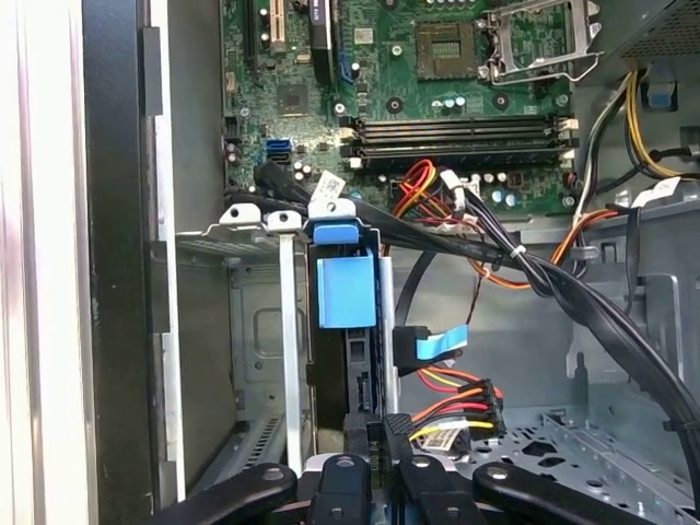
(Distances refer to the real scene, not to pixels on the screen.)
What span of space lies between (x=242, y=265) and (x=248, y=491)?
22.6cm

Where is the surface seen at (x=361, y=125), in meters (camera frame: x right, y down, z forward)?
(0.009, -0.095, 0.290)

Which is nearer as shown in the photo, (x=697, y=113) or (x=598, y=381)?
(x=598, y=381)

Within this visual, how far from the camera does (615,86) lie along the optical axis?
309 millimetres

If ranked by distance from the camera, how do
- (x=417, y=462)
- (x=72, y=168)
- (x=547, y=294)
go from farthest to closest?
1. (x=72, y=168)
2. (x=547, y=294)
3. (x=417, y=462)

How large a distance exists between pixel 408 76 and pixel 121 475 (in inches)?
11.18

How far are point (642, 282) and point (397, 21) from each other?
9.15 inches

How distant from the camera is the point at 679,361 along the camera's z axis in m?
0.213

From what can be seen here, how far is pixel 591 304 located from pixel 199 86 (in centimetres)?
24.3

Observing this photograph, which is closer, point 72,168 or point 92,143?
point 92,143

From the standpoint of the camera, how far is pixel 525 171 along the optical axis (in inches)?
11.83

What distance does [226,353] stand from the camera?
294 mm

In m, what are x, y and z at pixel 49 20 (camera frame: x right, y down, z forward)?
(-0.222, -0.184, 0.321)

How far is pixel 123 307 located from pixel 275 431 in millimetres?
155

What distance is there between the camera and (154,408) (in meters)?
0.145

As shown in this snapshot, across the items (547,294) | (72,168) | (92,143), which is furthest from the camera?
(72,168)

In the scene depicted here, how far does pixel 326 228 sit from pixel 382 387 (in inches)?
2.56

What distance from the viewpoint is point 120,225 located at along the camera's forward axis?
14.3 centimetres

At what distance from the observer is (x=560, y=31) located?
30.2 cm

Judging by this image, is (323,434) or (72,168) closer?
(323,434)

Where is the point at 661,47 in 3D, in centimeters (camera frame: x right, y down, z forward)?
(19.2, -13.5, 26.3)

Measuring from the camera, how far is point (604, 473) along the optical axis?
0.737 feet

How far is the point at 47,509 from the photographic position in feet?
1.029
